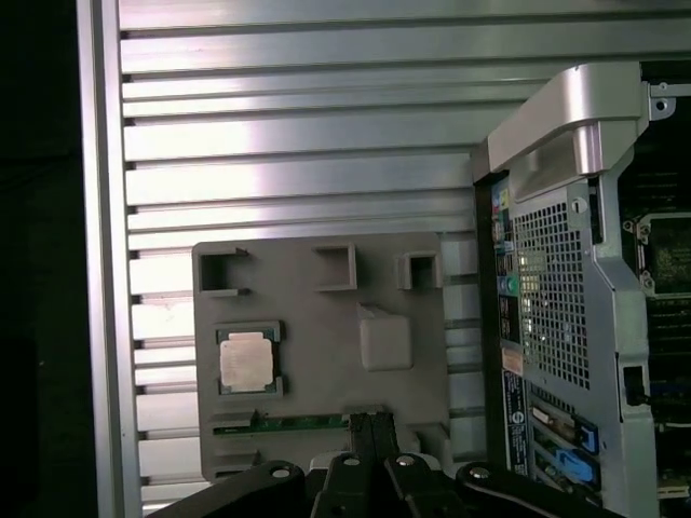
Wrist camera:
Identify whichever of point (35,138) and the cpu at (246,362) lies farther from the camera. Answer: Point (35,138) is further.
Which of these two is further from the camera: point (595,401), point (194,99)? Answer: Point (194,99), it's more distant.
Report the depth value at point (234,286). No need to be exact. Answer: 37 centimeters.
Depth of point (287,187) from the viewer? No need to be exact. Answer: It's about 38 centimeters away.
